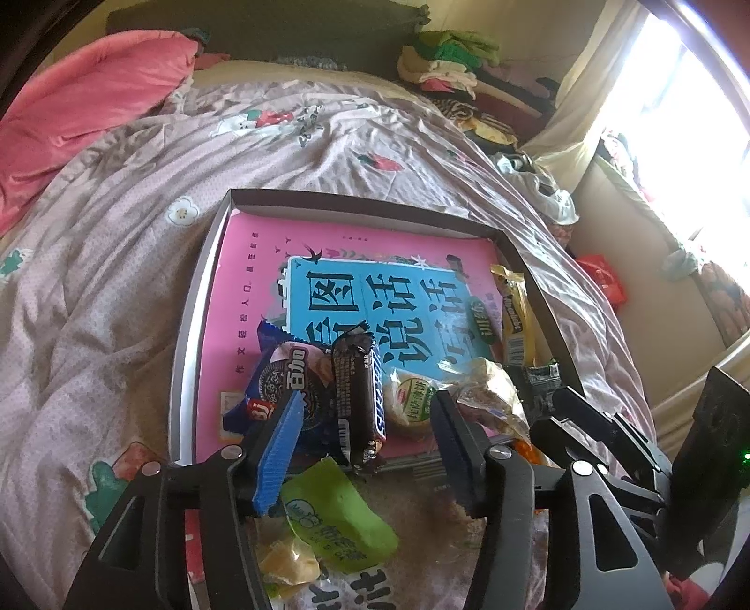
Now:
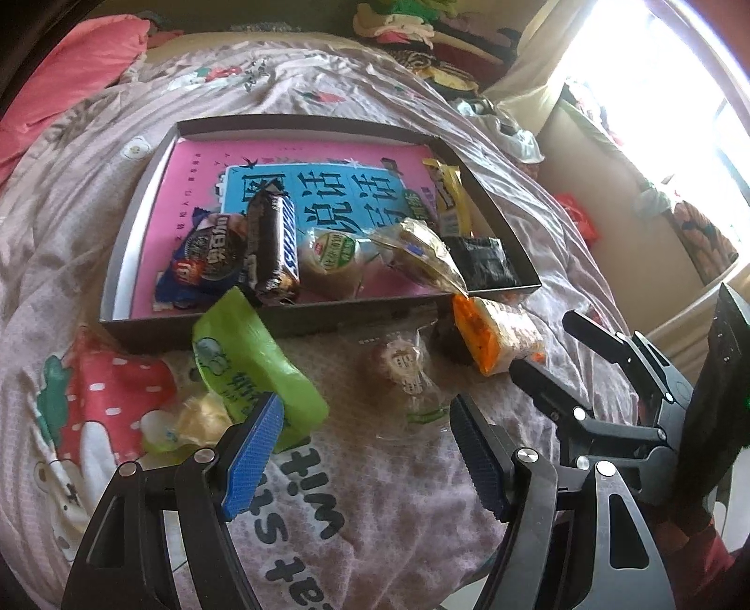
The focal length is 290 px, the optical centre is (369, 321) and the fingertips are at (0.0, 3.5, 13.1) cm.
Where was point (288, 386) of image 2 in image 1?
[369, 533]
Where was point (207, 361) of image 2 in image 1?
[298, 517]
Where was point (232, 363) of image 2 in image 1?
[323, 521]
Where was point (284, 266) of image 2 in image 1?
[377, 433]
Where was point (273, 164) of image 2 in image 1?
[339, 260]
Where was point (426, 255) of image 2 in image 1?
[505, 415]
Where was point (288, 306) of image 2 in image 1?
[378, 471]
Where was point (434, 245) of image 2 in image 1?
[511, 400]
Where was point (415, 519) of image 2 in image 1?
out of view
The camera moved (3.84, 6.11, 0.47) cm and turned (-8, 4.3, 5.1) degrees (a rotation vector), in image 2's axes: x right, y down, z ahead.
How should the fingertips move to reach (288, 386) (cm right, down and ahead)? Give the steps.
Same point in image 1: (369, 533)
Lens distortion: too large to triangulate
Depth by eye ≈ 13.0 cm
Right of the camera ≈ -3.8 cm
Down from the camera ≈ 3.1 cm
From the fingertips = (right, down, depth) − fingertips = (-3.8, 3.1, 13.0) − (0.0, 3.5, 13.1) = (-3.8, -0.4, -0.1) cm
Between the fingers? maybe
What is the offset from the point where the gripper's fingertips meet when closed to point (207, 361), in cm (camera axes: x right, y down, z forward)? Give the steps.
Same point in image 1: (298, 517)
Lens distortion: too large to triangulate
Depth by eye ≈ 11.5 cm
Right of the camera ≈ -7.3 cm
Down from the camera ≈ 1.8 cm
From the fingertips = (right, down, depth) − fingertips = (-7.3, 1.8, 11.5) − (0.0, 3.5, 13.1) = (-7.3, -1.7, -1.6) cm
Between the fingers? no
